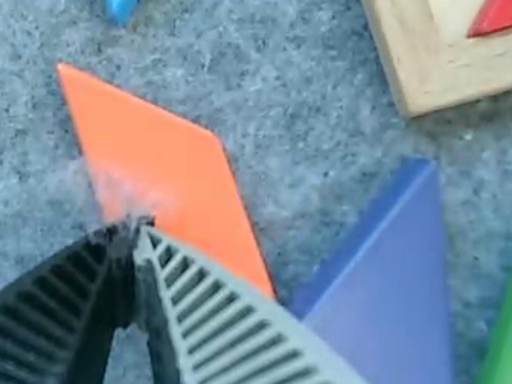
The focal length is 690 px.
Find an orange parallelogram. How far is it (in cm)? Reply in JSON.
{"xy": [156, 163], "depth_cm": 12.8}
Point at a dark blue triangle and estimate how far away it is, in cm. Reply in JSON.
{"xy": [377, 300], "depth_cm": 11.6}
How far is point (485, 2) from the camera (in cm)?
12.4
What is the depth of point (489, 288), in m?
0.126
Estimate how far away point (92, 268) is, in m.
0.112
